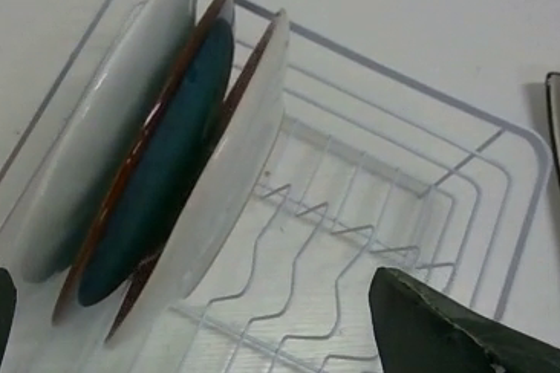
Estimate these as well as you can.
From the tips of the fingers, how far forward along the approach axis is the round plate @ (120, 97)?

The forward distance from the fingertips along the gripper's axis to the round plate @ (120, 97) is 0.113 m.

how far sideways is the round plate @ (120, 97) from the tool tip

The side-to-side move that centers the gripper on the round plate @ (120, 97) is 0.032 m to the left.

